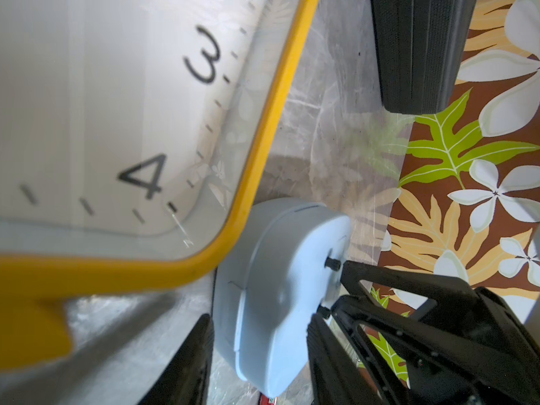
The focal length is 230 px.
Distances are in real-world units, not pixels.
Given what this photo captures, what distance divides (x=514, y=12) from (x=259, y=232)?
28.58 inches

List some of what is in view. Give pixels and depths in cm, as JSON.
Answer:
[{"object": "alarm", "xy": [273, 280], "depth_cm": 9.6}]

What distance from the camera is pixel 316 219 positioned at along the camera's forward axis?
0.383 feet

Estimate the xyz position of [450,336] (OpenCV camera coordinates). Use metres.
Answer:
(0.090, 0.063, 0.118)

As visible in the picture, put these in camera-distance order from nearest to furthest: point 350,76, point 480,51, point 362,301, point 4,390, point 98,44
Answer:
point 98,44 < point 4,390 < point 362,301 < point 350,76 < point 480,51

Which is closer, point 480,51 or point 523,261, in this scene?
point 523,261

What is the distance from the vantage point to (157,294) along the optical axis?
91 millimetres

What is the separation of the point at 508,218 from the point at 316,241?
0.599 metres

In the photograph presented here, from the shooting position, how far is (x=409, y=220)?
59.1cm

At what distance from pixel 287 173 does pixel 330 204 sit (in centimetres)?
9.0

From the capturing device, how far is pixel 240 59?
0.061 metres

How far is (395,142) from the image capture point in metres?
0.411

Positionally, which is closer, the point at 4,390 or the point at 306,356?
the point at 4,390

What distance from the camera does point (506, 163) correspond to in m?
0.489

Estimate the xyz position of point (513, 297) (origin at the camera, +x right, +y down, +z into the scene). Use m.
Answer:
(0.494, 0.180, 0.487)

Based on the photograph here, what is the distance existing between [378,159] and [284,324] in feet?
0.985

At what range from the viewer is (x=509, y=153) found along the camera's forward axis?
487mm

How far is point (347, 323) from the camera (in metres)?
0.137
